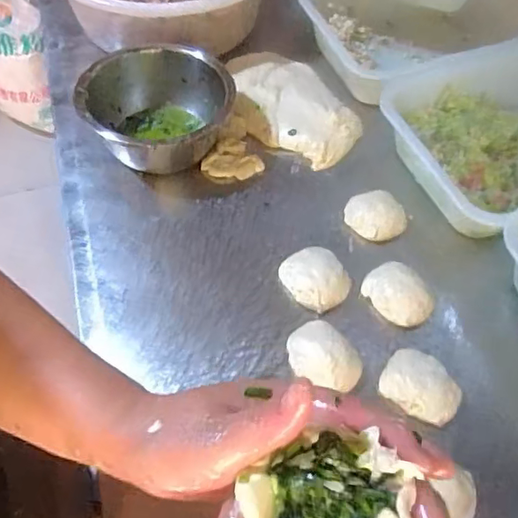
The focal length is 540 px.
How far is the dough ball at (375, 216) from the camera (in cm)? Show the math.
Edge pixels: (343, 216), (406, 216)
Physical span ≈ 7.8 cm
Apparent span = 406 − 343 = 63 px
Distance = focal length × physical span ÷ apparent span = 540 × 7.8 ÷ 63 = 66.9 cm
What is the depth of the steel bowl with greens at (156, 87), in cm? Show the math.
Edge pixels: (73, 102), (234, 102)
Physical span ≈ 21.3 cm
Apparent span = 234 − 73 = 161 px
Distance = focal length × physical span ÷ apparent span = 540 × 21.3 ÷ 161 = 71.4 cm
